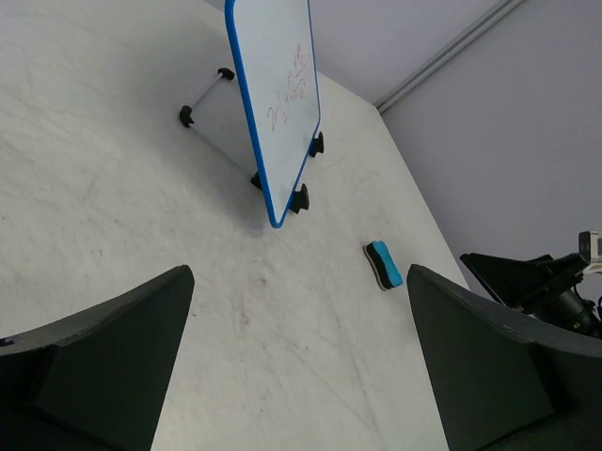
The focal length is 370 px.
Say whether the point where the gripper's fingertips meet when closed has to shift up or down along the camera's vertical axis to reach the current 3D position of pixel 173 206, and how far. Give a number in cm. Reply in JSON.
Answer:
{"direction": "up", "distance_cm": 3.9}

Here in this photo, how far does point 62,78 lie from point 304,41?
0.962 ft

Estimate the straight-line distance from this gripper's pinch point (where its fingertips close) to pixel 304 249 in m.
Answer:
0.285

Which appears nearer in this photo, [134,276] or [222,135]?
[134,276]

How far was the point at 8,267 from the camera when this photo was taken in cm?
21.6

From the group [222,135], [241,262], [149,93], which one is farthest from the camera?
[222,135]

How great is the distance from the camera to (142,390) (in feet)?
0.343

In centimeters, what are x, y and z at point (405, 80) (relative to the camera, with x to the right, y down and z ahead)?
(27.0, -39.7, 96.5)

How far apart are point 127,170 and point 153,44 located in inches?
7.91

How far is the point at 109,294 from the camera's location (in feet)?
0.819

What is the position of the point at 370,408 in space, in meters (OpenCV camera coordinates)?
(0.070, 0.184, 0.381)

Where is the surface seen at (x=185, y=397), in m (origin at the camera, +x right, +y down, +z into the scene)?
(-0.081, 0.115, 0.253)

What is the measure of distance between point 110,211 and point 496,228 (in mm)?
802

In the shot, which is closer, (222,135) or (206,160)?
(206,160)

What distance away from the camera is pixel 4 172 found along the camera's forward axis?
0.785ft

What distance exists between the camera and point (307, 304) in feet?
1.276

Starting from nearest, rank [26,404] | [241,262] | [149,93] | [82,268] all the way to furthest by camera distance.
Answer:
1. [26,404]
2. [82,268]
3. [241,262]
4. [149,93]

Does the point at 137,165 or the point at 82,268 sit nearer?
the point at 82,268

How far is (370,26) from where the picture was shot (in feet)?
2.536

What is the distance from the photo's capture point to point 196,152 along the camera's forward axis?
38.2 centimetres

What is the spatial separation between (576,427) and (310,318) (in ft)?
1.082

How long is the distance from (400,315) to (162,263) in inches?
13.78

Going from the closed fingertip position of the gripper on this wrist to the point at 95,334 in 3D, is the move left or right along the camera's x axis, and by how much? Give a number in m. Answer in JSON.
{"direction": "left", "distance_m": 0.045}

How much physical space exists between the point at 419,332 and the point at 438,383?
0.075 feet

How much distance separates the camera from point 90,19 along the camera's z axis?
0.368 meters

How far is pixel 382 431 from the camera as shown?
1.240 ft

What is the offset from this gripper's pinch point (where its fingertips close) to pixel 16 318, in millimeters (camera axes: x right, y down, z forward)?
(-161, 33, 57)
